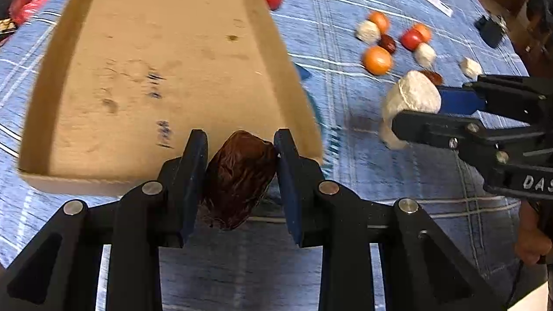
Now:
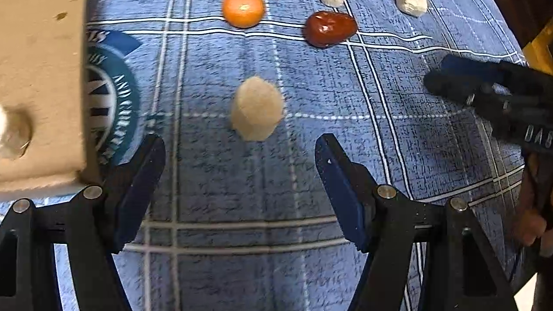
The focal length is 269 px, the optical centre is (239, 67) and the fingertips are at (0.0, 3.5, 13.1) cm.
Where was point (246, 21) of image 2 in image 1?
[381, 71]
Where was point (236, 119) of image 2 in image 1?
[385, 135]
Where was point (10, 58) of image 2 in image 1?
[183, 63]
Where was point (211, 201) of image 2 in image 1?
[376, 187]
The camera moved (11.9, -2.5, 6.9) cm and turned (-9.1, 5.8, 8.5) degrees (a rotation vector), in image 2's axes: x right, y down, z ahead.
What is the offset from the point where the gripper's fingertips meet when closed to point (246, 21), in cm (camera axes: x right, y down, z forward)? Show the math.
Same point in image 1: (381, 71)
Lens distortion: too large to triangulate
Depth ≈ 20.6 cm
Right of the camera = (x − centre x) × depth / focal length = (246 − 239) × 20.6 / 269 = 0.5 cm
Down from the camera = (y − centre y) × depth / focal length = (21 − 67) × 20.6 / 269 = -3.5 cm
From the fingertips = (right, down, depth) − fingertips = (0.5, -3.5, 20.6) − (0.0, 3.5, 13.1) = (0.5, -7.0, 7.5) cm
Between the fingers? no
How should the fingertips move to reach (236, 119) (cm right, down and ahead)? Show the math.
Same point in image 1: (385, 135)
Lens distortion: too large to triangulate
Depth ≈ 15.8 cm
Right of the camera = (x − centre x) × depth / focal length = (236 − 239) × 15.8 / 269 = -0.2 cm
Down from the camera = (y − centre y) × depth / focal length = (119 − 67) × 15.8 / 269 = 3.1 cm
From the fingertips = (right, down, depth) − fingertips = (-0.2, 3.1, 15.8) − (0.0, 3.5, 13.1) = (-0.2, -0.4, 2.7) cm
Between the fingers? no
